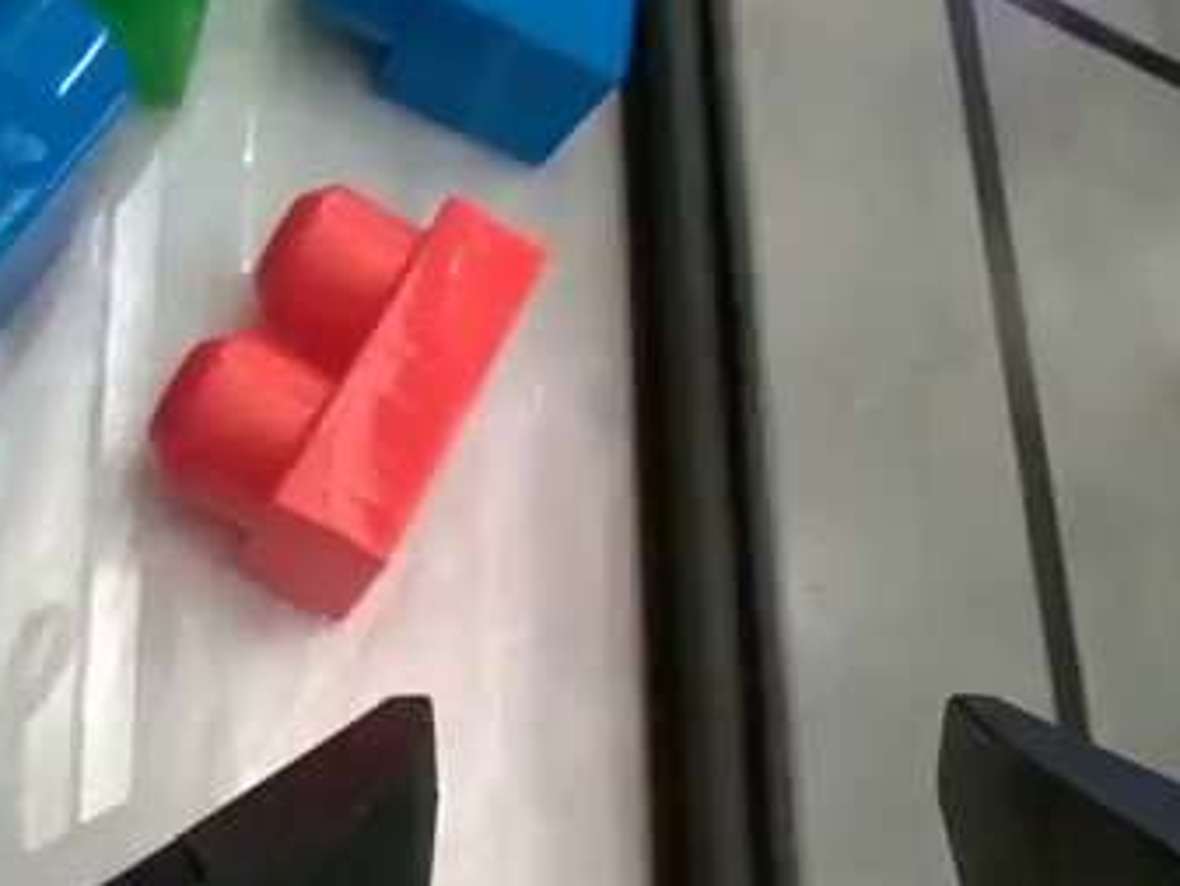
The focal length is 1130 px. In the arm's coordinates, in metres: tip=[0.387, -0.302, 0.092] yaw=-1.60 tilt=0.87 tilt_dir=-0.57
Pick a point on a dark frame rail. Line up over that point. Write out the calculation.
Dark frame rail: at (677, 464)
Going straight down, the gripper lands at: (342, 846)
Gap right in the picture ~ 0.056 m
Gap up in the picture ~ 0.075 m
Picture right, in the arm's axes = (cos(yaw), sin(yaw)) = (cos(-1.60), sin(-1.60)) = (-0.029, -1.000)
Picture up, in the arm's axes = (-sin(yaw), cos(yaw)) = (1.000, -0.029)
Move = gap right * picture right + gap up * picture up = 0.056 * (-0.029, -1.000) + 0.075 * (1.000, -0.029) = (0.073, -0.058) m
Target = tip + move = (0.387, -0.302) + (0.073, -0.058) = (0.460, -0.360) m
Distance to move = sqrt(0.073**2 + (-0.058)**2) = 0.093 m
Lined up already (within 0.02 m)? 0.093 >= 0.02, so no
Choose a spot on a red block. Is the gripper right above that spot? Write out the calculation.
Red block: at (344, 393)
Going straight down, the gripper lands at: (342, 846)
Gap right in the picture ~ -0.016 m
Gap up in the picture ~ 0.064 m
Picture right, in the arm's axes = (cos(yaw), sin(yaw)) = (cos(-1.60), sin(-1.60)) = (-0.029, -1.000)
Picture up, in the arm's axes = (-sin(yaw), cos(yaw)) = (1.000, -0.029)
Move = gap right * picture right + gap up * picture up = -0.016 * (-0.029, -1.000) + 0.064 * (1.000, -0.029) = (0.064, 0.014) m
Target = tip + move = (0.387, -0.302) + (0.064, 0.014) = (0.451, -0.288) m
Distance to move = sqrt(0.064**2 + 0.014**2) = 0.066 m
Lined up (within 0.02 m)? 0.066 >= 0.02, so no
